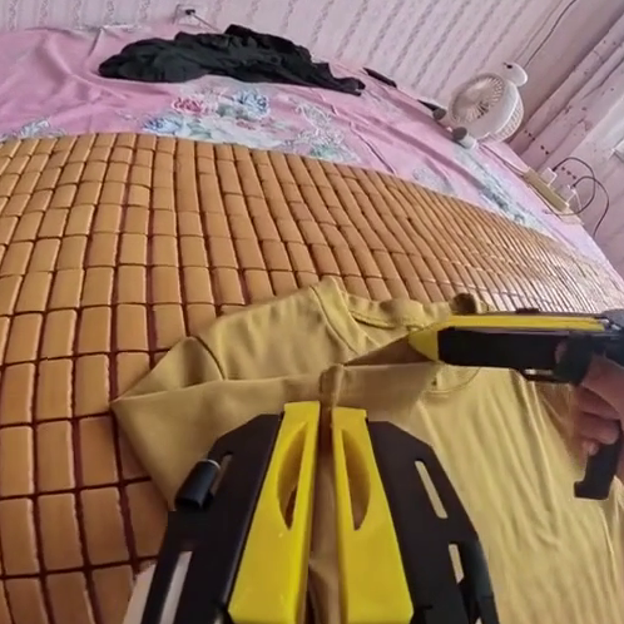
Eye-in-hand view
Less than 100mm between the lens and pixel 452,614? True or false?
True
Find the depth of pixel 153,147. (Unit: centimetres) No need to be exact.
About 45cm
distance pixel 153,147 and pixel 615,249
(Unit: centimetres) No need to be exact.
About 233cm
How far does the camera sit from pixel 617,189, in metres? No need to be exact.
About 1.65m
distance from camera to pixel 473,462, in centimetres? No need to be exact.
About 29cm
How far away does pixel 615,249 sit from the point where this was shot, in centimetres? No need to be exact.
About 165cm
